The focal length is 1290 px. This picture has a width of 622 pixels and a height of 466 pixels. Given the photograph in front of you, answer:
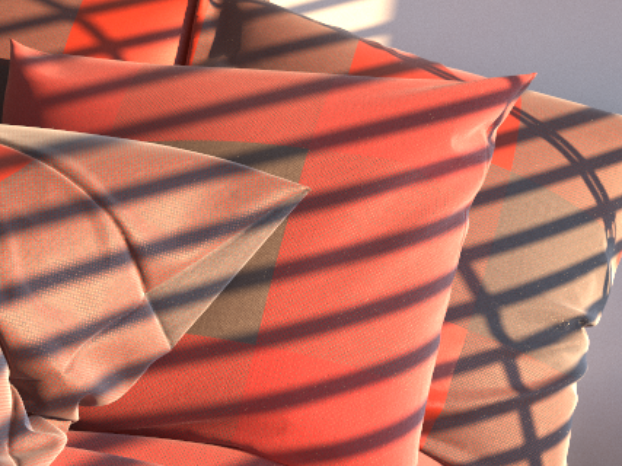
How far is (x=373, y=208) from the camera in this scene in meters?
1.57

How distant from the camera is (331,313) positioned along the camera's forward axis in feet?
4.93

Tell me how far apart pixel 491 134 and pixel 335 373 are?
44 centimetres

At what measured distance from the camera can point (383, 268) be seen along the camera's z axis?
1.54 metres

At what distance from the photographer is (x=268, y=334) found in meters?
1.48

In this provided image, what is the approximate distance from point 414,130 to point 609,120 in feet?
1.61

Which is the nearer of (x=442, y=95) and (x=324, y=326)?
(x=324, y=326)

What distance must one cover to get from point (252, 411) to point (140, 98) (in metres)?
0.50

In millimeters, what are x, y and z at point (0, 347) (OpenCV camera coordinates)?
(-324, 120, 1325)

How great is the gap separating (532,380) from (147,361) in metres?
0.57

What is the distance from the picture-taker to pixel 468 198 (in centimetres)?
165

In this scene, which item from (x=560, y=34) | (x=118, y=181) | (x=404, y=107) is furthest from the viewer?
(x=560, y=34)

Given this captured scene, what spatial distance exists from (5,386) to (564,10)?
4.04 feet

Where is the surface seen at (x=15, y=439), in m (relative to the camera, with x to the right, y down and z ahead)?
(-0.30, 0.21, 1.28)

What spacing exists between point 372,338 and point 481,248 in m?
0.34

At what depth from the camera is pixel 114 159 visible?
147cm

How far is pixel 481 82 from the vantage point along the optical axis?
1.70 m

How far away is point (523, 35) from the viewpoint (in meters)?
2.17

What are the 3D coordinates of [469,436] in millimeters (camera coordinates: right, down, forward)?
(205, 266, 1721)

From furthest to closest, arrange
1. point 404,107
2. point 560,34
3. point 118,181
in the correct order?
point 560,34
point 404,107
point 118,181

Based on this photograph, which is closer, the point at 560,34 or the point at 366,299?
the point at 366,299

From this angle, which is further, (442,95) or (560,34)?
(560,34)

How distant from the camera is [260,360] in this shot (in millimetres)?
1473
